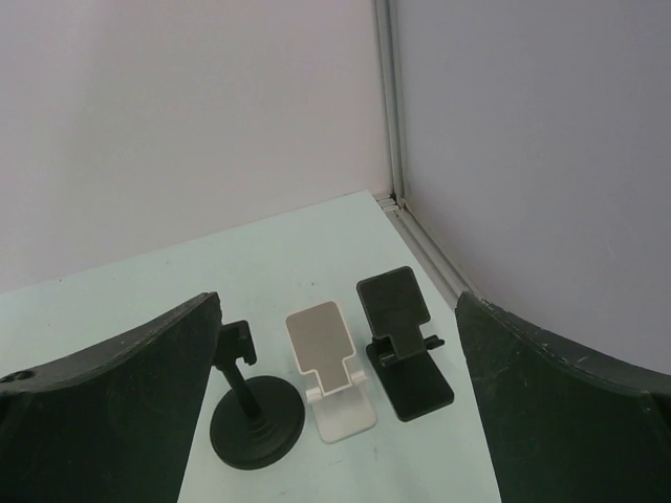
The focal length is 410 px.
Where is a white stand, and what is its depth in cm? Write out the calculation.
Pixel: (322, 345)
Endpoints: (307, 309), (354, 434)
Size in the image = sqrt((354 - 307)^2 + (434 - 309)^2) = 134 px
Actual size: about 15.1 cm
Depth = focal length * actual size / size in the image = 410 * 15.1 / 134 = 46.2 cm
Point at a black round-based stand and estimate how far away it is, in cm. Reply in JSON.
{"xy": [247, 442], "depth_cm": 45.9}
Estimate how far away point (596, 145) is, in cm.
34.9
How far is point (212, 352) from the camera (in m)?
0.143
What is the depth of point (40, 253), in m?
0.753
